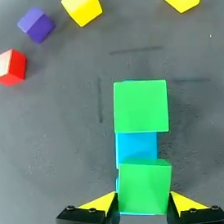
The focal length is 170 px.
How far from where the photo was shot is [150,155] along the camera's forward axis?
0.12 meters

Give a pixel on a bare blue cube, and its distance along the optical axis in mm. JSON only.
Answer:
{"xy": [135, 145], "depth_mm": 121}

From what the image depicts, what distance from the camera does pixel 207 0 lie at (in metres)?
0.15

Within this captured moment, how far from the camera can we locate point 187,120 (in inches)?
5.61

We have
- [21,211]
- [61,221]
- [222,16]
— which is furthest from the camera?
[21,211]

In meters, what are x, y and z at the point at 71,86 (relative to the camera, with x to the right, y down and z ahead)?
(-0.041, -0.026, 0.171)

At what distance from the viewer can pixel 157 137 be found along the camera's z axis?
5.77 inches

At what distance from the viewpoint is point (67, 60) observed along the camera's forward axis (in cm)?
17.6

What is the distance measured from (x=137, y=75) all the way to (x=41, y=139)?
0.382ft

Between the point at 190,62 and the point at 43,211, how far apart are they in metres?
0.22

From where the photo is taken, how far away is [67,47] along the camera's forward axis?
0.589ft

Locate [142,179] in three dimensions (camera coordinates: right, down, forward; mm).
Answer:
(16, 36, 87)

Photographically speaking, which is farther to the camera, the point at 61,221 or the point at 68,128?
the point at 68,128

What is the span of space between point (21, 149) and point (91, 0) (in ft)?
0.57

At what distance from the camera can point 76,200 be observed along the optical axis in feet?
0.51

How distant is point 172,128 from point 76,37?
0.14 m

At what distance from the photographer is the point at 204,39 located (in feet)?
0.49

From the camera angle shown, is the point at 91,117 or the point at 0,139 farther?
the point at 0,139
